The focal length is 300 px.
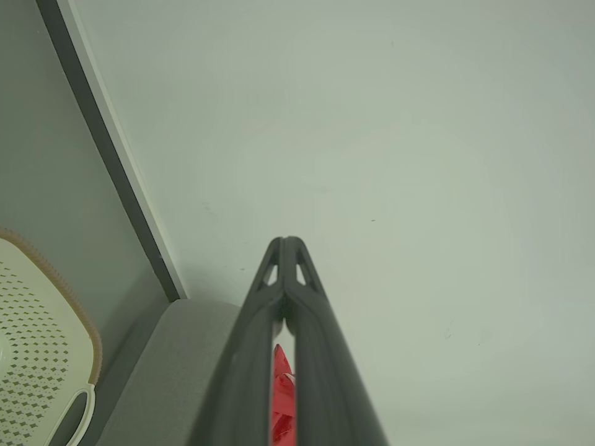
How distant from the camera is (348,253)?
74.5cm

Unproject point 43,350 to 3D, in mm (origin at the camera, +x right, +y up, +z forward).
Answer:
(-378, -190, 408)

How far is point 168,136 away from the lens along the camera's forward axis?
1.961ft

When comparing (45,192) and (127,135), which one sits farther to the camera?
(127,135)

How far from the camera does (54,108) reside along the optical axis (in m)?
0.536

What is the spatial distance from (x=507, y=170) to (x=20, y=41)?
89.0 centimetres

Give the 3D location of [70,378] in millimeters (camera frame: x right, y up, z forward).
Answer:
(-344, -236, 418)

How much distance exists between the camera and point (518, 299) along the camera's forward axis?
72.2 cm

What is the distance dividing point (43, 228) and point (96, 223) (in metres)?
0.131

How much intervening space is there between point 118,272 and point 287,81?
0.574 metres

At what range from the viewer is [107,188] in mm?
660

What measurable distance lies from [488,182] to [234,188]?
51.3cm

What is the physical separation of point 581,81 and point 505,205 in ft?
0.779

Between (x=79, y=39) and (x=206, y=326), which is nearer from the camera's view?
(x=79, y=39)

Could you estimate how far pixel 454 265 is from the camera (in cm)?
69.6

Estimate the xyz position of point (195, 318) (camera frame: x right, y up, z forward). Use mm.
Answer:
(-245, -232, 707)

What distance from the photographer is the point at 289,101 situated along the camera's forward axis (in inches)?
22.44

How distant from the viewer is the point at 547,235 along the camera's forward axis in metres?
0.624

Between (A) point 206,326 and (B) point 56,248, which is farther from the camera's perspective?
(A) point 206,326

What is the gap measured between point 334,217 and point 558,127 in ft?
1.419

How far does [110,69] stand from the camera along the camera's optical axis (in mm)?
533
